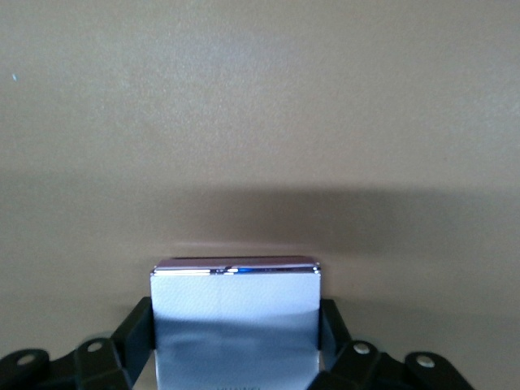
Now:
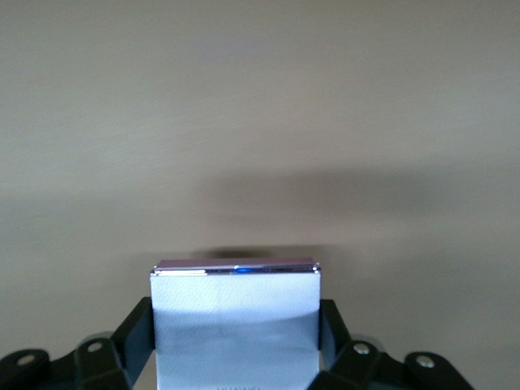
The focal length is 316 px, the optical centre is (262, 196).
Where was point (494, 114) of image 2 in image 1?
out of view
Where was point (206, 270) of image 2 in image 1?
moved
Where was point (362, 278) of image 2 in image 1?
out of view
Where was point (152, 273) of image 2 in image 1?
moved
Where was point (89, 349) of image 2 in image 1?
on the gripper
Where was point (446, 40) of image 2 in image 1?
out of view
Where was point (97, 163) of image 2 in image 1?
out of view
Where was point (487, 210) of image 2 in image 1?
out of view
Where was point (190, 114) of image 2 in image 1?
out of view
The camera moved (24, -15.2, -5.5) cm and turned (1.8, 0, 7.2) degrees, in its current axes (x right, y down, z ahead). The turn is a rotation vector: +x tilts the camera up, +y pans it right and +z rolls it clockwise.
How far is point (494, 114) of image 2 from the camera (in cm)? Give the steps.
Same point in image 1: out of view, so can't triangulate
Estimated depth: about 17.4 cm
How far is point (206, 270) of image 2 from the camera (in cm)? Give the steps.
Same point in image 1: it moved, so can't triangulate
Estimated depth: about 13.5 cm
